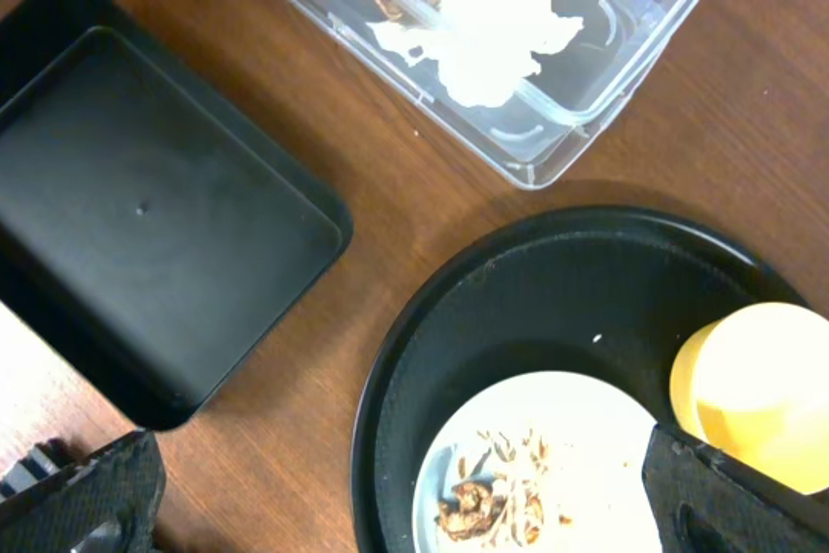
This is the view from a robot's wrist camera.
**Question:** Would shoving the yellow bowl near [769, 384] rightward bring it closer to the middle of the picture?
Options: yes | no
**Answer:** no

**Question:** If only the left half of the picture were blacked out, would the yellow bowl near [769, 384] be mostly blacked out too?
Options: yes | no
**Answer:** no

